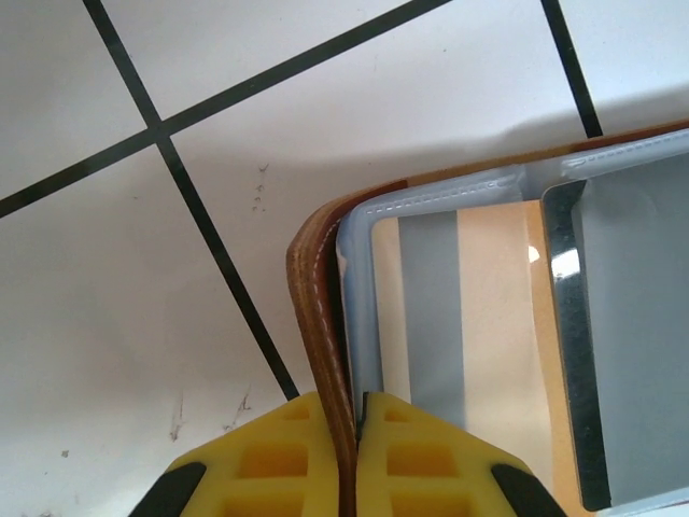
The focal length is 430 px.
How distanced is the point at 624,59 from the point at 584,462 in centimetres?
10.0

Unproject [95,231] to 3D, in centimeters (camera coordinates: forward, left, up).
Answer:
(11.0, 6.4, 0.8)

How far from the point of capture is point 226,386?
117 mm

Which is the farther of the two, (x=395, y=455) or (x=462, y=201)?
(x=462, y=201)

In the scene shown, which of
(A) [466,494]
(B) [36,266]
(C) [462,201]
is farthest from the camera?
(B) [36,266]

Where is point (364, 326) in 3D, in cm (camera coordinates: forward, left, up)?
(9.0, -0.5, -1.4)

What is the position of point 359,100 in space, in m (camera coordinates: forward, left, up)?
(0.105, -0.004, 0.039)

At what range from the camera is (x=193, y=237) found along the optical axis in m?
0.110

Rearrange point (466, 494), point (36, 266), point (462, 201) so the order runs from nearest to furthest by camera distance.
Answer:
point (466, 494) < point (462, 201) < point (36, 266)

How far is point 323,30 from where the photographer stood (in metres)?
0.102

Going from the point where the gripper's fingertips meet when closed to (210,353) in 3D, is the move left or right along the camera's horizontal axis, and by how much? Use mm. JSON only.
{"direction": "left", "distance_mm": 37}

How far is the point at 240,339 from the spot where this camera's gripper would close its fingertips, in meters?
0.038

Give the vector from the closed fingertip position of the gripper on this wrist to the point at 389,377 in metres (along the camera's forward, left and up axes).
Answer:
(0.001, -0.009, 0.008)

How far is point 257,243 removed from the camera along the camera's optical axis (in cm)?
11.1

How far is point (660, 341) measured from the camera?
100 millimetres

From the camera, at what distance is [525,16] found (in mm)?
102

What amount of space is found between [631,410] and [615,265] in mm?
38

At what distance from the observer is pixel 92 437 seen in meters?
0.120

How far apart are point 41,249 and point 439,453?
0.109m

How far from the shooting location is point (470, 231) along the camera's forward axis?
0.091m

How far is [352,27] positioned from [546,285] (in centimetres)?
7.6

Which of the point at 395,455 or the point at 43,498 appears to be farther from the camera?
the point at 43,498

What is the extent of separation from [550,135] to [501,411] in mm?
69

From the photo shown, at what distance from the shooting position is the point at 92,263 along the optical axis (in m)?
0.111

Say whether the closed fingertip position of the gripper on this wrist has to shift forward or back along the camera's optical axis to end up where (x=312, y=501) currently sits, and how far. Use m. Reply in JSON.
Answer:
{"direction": "back", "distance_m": 0.039}

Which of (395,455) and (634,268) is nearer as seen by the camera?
(395,455)

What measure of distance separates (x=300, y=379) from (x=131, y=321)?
0.048m
